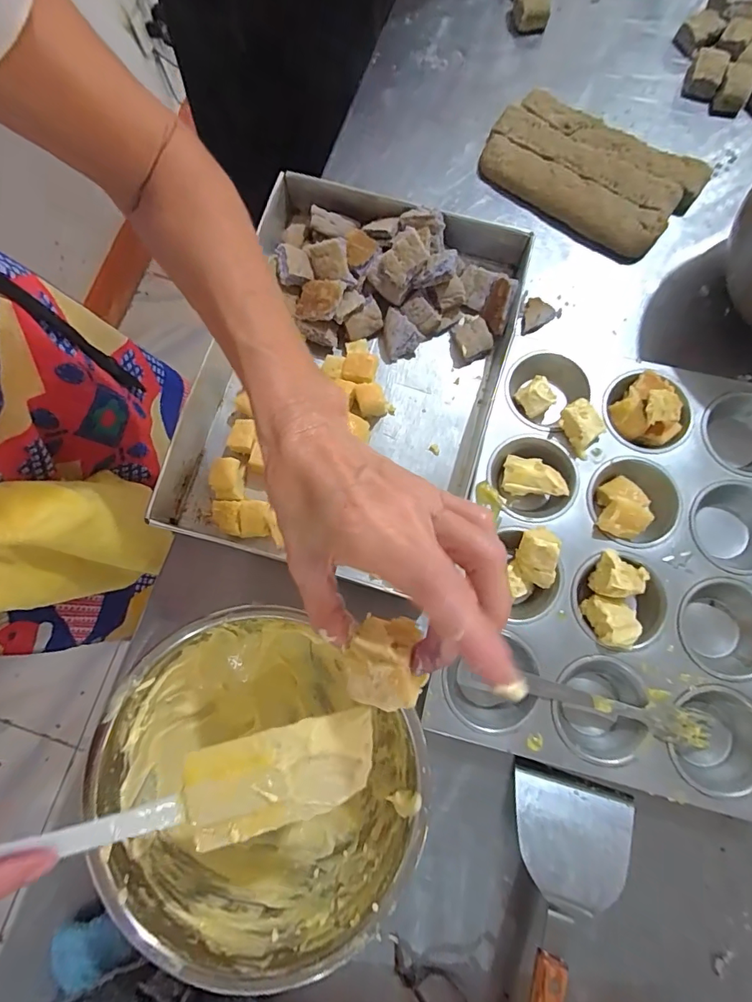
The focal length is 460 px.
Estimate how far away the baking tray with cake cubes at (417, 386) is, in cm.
40.1
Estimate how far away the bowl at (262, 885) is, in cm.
31.0
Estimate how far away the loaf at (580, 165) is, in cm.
44.9
